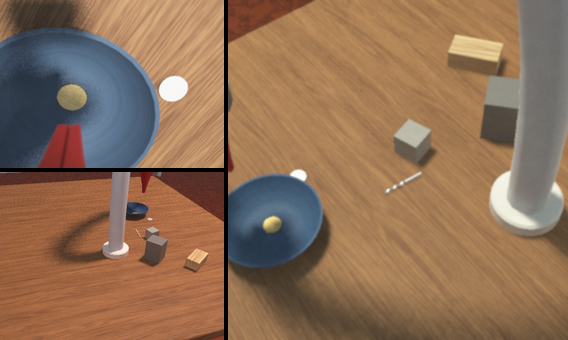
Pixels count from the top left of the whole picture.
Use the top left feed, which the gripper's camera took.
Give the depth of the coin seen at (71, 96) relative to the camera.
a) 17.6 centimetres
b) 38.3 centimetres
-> a
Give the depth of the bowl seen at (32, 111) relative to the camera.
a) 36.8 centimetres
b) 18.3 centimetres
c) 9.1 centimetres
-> b
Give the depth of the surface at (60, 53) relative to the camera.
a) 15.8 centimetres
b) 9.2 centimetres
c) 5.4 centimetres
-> a
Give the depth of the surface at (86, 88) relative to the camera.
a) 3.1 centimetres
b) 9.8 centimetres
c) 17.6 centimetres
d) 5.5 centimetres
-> c
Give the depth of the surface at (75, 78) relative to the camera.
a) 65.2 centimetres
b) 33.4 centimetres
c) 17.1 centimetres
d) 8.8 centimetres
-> c
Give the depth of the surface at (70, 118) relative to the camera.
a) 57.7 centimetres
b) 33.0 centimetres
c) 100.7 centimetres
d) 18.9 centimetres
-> d
